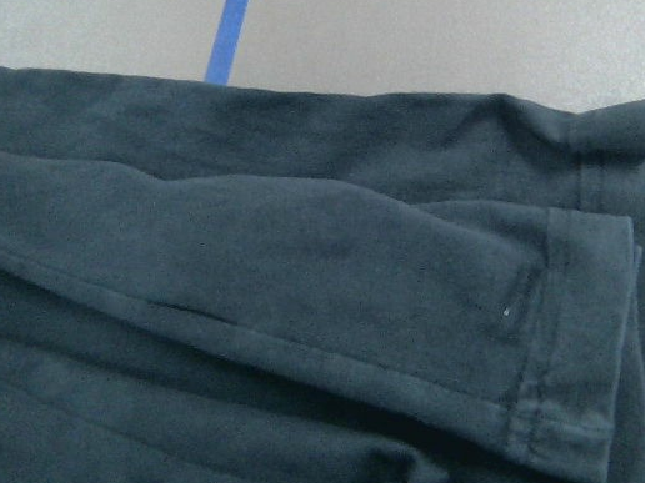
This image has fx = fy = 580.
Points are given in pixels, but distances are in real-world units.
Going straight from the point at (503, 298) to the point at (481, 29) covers 10.8 cm.
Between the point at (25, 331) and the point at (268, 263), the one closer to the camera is the point at (268, 263).
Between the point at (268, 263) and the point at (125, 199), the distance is 5.9 cm.
